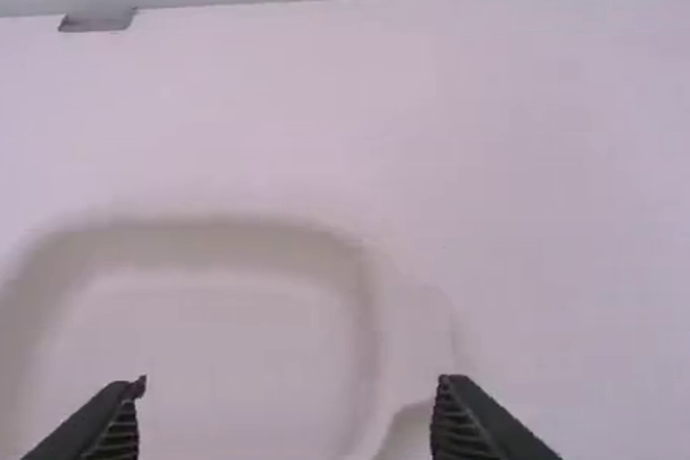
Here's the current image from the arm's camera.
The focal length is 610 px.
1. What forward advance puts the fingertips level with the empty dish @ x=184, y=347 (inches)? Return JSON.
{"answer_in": 6.7}
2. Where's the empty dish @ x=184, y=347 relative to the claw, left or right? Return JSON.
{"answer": "left"}
